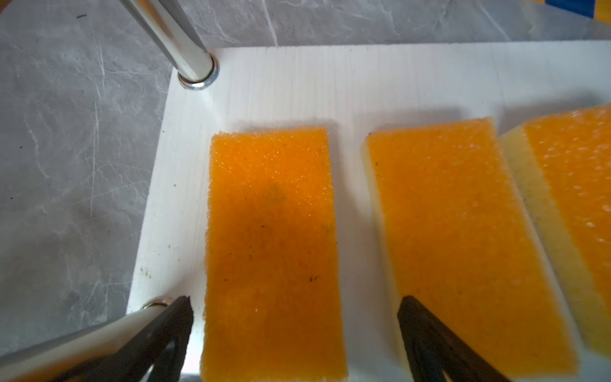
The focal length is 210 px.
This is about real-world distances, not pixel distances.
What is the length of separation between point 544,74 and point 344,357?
0.217 meters

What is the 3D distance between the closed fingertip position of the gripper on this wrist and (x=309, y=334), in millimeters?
16

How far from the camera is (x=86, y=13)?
0.269 metres

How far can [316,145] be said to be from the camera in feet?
0.403

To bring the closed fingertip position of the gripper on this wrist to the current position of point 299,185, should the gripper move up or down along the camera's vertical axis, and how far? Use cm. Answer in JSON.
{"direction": "up", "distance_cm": 5.2}

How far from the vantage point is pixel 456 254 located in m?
0.107

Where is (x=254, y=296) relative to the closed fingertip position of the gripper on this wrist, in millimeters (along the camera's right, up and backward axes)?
(-23, 1, -10)

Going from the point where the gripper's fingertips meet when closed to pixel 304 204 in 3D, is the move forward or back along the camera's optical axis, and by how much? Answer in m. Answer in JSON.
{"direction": "forward", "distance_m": 0.020}

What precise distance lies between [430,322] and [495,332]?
5.3cm

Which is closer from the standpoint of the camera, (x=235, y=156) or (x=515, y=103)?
(x=235, y=156)

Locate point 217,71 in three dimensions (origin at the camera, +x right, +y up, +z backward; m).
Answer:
(-0.061, 0.081, -0.160)

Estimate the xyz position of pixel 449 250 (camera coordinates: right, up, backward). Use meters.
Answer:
(0.075, -0.029, -0.107)

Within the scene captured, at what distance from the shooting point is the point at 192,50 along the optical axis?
0.457 ft

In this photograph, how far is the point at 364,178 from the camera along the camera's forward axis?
0.452 feet

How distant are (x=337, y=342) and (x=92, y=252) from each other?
0.232 meters

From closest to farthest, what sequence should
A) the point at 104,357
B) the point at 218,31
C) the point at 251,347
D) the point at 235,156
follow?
the point at 104,357 < the point at 251,347 < the point at 235,156 < the point at 218,31

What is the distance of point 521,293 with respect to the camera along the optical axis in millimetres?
103

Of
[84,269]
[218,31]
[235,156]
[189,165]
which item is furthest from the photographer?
[218,31]

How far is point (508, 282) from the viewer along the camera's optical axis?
104mm

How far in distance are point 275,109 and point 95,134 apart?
214 millimetres

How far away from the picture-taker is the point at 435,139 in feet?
0.393

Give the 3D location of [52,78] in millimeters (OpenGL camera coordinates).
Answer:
(-286, 117, -247)

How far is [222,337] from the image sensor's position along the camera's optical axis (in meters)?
0.101

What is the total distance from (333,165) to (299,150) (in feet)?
0.097

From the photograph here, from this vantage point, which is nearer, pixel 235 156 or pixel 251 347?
pixel 251 347

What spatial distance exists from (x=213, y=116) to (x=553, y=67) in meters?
0.242

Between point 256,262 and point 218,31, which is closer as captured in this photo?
point 256,262
